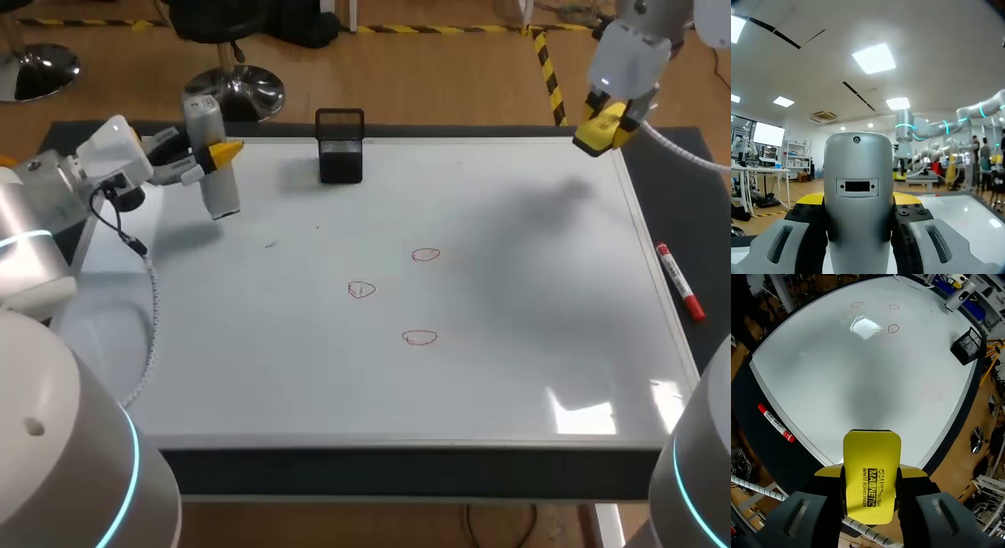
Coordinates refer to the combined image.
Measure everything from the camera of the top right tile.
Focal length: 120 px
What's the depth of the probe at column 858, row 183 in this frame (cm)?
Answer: Depth: 7.1 centimetres.
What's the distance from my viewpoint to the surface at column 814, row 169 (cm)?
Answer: I'd say 481.5 centimetres.
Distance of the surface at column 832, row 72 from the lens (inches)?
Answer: About 85.4 inches from the camera.
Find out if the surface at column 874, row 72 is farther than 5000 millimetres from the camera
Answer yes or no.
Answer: No.
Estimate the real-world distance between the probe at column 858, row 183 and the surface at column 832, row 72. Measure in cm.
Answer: Roughly 260.3 centimetres.
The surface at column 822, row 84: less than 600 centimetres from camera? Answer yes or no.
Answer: Yes.
